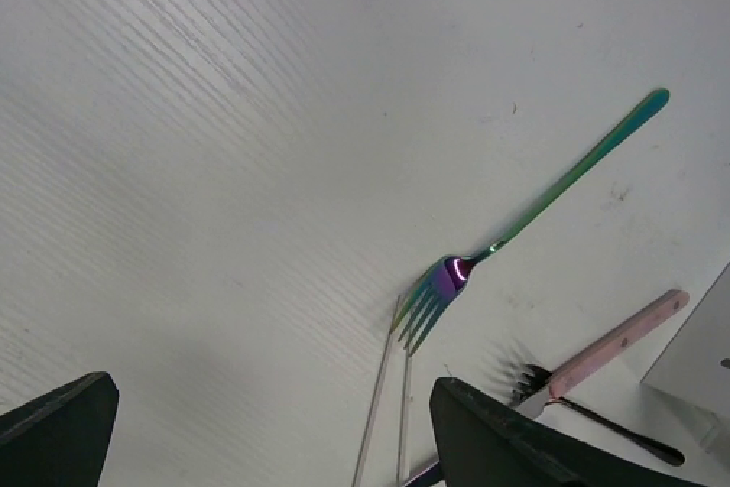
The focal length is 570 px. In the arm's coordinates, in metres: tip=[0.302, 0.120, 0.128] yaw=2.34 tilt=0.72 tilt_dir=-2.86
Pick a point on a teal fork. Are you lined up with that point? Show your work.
Teal fork: pixel (437, 288)
Going straight down, the gripper lands at: (185, 299)
Offset right in the picture: about 0.128 m
Offset up in the picture: about -0.003 m
Picture right, in the arm's axes = (cos(yaw), sin(yaw)) = (cos(2.34), sin(2.34)) = (-0.696, 0.718)
Picture up, in the arm's axes = (-sin(yaw), cos(yaw)) = (-0.718, -0.696)
Move = offset right * picture right + offset up * picture up = 0.128 * (-0.696, 0.718) + (-0.003) * (-0.718, -0.696) = (-0.087, 0.094) m
Target = tip + move = (0.302, 0.120) + (-0.087, 0.094) = (0.215, 0.214) m
Length of the move = sqrt((-0.087)^2 + 0.094^2) = 0.128 m
Lined up (within 0.02 m)? 0.128 >= 0.02, so no
